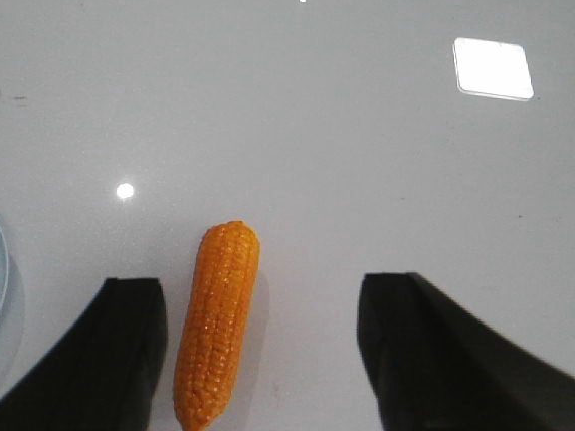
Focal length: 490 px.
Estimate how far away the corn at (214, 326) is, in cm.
32.1
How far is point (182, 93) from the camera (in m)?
0.462
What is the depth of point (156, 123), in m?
0.442
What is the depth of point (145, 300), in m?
0.099
